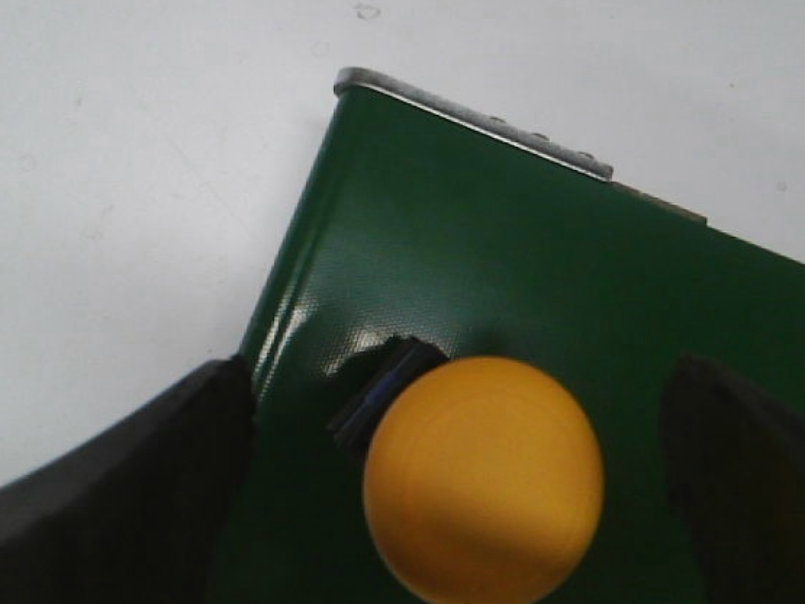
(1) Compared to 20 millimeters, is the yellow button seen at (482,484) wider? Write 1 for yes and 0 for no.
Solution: 1
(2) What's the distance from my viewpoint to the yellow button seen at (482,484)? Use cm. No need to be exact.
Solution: About 12 centimeters from the camera.
